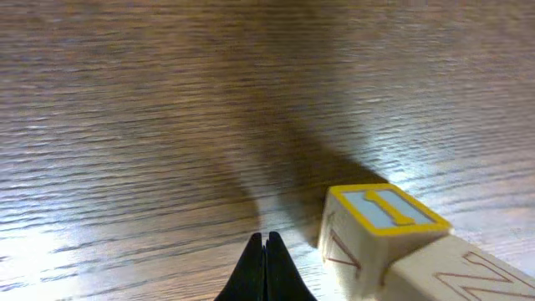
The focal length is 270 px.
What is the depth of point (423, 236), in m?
0.078
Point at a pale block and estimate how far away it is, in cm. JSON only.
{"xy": [379, 224], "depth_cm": 8.0}
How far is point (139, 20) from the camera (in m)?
0.071
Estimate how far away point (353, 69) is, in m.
0.089
